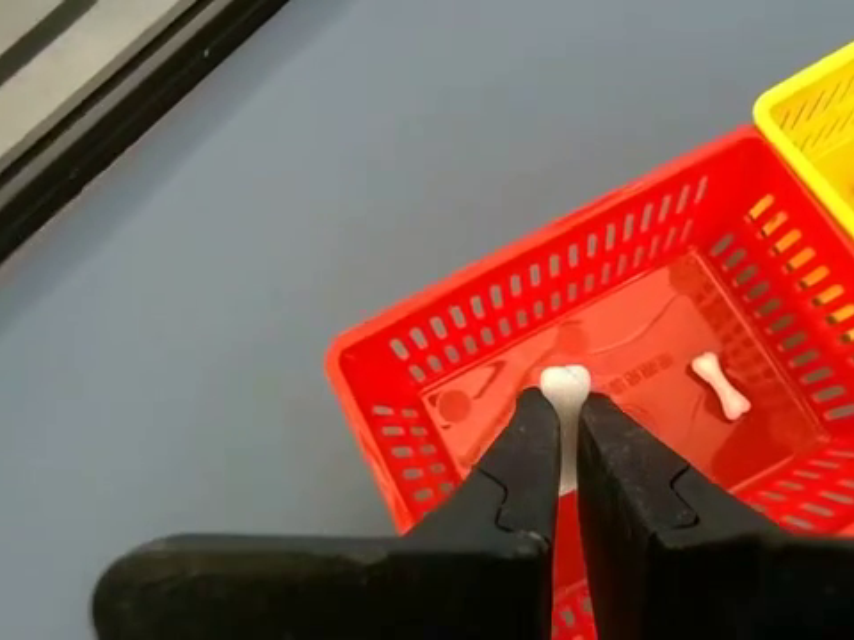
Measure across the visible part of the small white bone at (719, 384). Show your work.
Real span ≈ 2.5 cm
Edge pixels: (698, 355), (741, 414)
Span in the image = √((741 - 698)² + (414 - 355)²) = 73 px
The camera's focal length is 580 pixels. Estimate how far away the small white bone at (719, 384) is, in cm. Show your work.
Depth = focal length × real span / span in the image = 580 × 2.5 / 73 = 19.9 cm
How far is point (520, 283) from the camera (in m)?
0.19
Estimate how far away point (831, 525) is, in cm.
15.2
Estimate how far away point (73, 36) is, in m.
0.26
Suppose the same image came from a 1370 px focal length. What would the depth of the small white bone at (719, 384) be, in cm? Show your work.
Depth = focal length × real span / span in the image = 1370 × 2.5 / 73 = 46.9 cm
